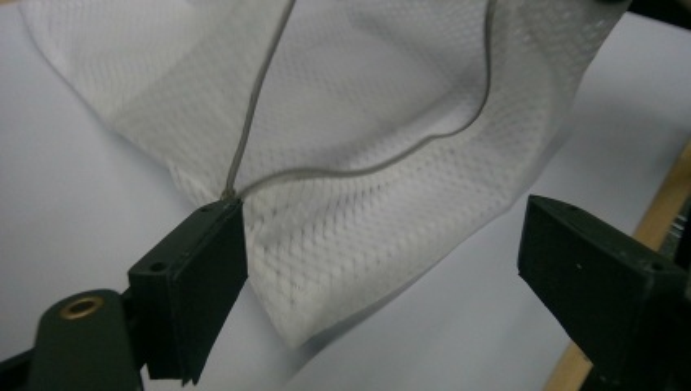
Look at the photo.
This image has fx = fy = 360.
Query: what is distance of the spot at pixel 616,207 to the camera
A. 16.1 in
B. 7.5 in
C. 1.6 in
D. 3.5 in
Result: B
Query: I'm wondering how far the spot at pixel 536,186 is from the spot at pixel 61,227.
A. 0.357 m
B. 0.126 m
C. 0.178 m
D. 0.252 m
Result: D
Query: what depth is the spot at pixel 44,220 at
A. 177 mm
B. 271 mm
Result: A
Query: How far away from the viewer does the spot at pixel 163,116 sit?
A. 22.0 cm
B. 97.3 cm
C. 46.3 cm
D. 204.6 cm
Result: A
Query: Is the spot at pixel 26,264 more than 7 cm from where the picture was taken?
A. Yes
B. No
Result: A
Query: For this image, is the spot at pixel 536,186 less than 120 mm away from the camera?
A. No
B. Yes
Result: A
